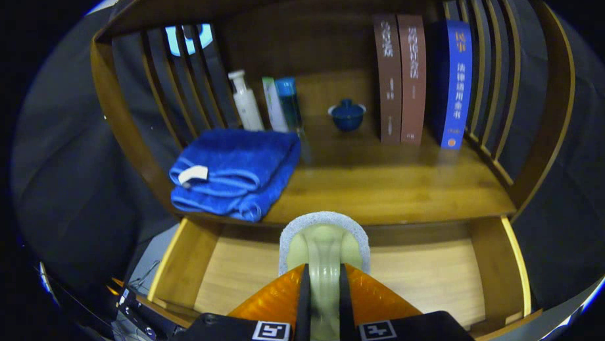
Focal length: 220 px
(1) Estimate depth: point (292, 145).
Solution: 36.1 centimeters
(2) What distance separates the open wooden drawer at (425, 271) from the camera?
Solution: 25.3 centimeters
(3) Compute the depth of point (391, 235) in camera coordinates.
Solution: 32.8 centimeters
(4) Is point (270, 107) farther from the camera than point (429, 284)? True or false?
Solution: True
(5) Which sits closer to the camera, point (382, 213) or point (147, 212), in this frame?
Solution: Point (382, 213)
(6) In this picture, how far from the camera is point (395, 42)?
Solution: 24.0 centimeters
(7) What's the distance between point (395, 42) and the open wooden drawer at (425, 271)?
Solution: 40.0 centimeters
